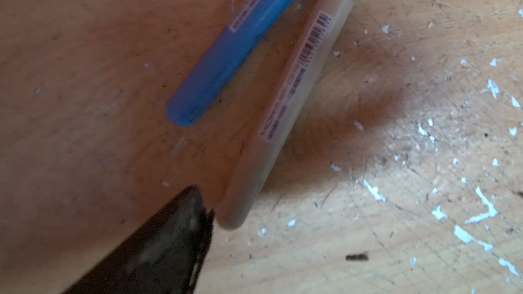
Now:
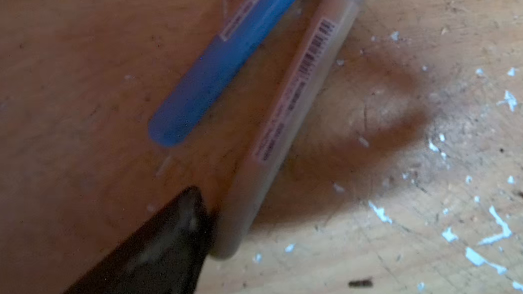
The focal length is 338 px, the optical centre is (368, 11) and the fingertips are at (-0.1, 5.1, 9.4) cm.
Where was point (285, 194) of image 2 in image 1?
[287, 172]
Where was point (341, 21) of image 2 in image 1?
[337, 15]
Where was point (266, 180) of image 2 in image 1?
[270, 159]
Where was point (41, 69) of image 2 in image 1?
[71, 57]
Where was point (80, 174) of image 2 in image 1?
[104, 152]
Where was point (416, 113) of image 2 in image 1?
[406, 100]
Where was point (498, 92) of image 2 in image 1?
[481, 81]
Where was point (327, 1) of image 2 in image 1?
out of view
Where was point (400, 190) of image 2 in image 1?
[392, 170]
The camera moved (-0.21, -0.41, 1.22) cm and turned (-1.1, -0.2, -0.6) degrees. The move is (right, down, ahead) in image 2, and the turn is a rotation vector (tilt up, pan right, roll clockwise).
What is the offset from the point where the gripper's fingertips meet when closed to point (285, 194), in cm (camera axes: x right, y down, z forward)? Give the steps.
In image 1: (287, 172)
Lens distortion: small
With the camera's turn undone = (287, 172) rotated by (1.1, 0.2, 0.6) degrees = (287, 163)
Shift in y = 163 - 194 = -31 px
Pixels from centre = 163 - 11 = 152 px
Depth = (focal length · move down - pixels from centre · move ahead) / shift = (338 · (-0.41) - 152 · 1.22) / (-31) = (-138.58 - 185.44) / (-31) = -324.02 / (-31) = 10.5 cm
Right of the camera ≈ -2.6 cm
Down from the camera ≈ 5.3 cm
Offset = (right, down, depth) - fingertips = (-2.6, 5.3, 10.5) - (-0.1, 5.1, 9.4) = (-2.5, 0.2, 1.1) cm
If I closed now, would that point be between the fingertips? maybe
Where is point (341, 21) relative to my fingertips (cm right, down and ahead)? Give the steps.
In image 1: (337, 15)
Lens distortion: small
With the camera's turn undone = (337, 15) rotated by (1.1, 0.2, 0.6) degrees = (338, 8)
Shift in y = 8 - 21 = -13 px
Pixels from centre = 8 - 11 = -3 px
Depth = (focal length · move down - pixels from centre · move ahead) / shift = (338 · (-0.41) - (-3) · 1.22) / (-13) = (-138.58 - (-3.66)) / (-13) = -134.92 / (-13) = 10.4 cm
Right of the camera = (x - centre x) · depth / focal length = (341 - 368) · 10.4 / 338 = -0.8 cm
Down from the camera = (y - centre y) · depth / focal length = (21 - 11) · 10.4 / 338 = 0.3 cm
Offset = (right, down, depth) - fingertips = (-0.8, 0.3, 10.4) - (-0.1, 5.1, 9.4) = (-0.7, -4.8, 1.0) cm
If I closed now, would that point be between the fingertips? no
